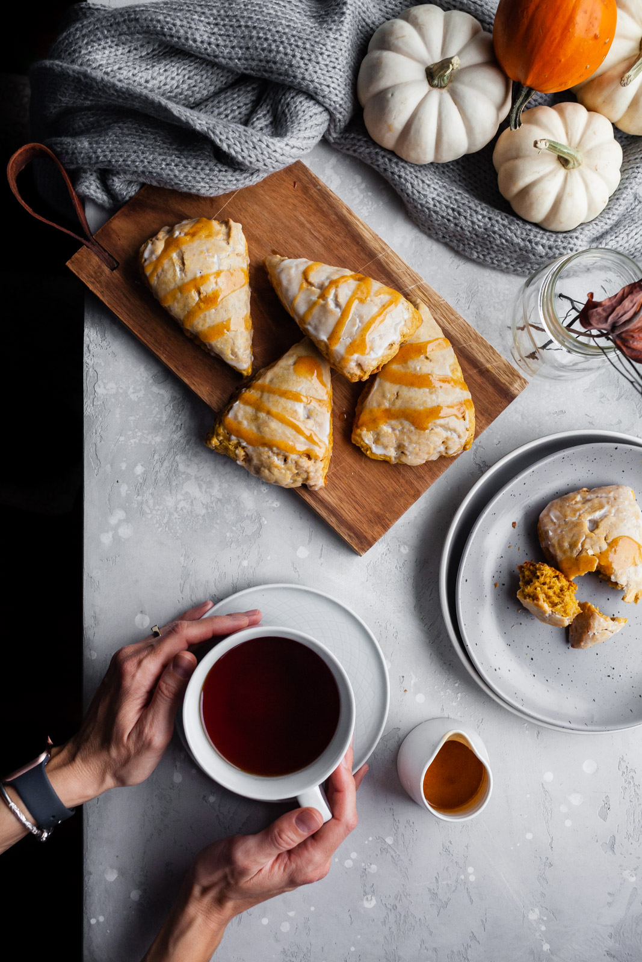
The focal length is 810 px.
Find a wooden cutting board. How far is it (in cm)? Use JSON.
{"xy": [314, 238], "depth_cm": 62.5}
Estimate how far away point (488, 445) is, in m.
0.652
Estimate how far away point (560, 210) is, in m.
0.600
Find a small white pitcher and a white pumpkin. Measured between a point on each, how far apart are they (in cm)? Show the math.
Small white pitcher: pixel (426, 753), depth: about 60.0 cm
White pumpkin: pixel (558, 166), depth: about 59.1 cm
Offset in the image plane: about 44.2 cm
Depth offset = 60.0 - 59.1 = 0.9 cm
Straight-line distance = sqrt(offset in the image plane^2 + depth offset^2) = sqrt(44.2^2 + 0.9^2) = 44.2 cm
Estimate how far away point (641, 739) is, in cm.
67.4
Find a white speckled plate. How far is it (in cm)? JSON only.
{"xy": [335, 639], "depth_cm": 62.0}
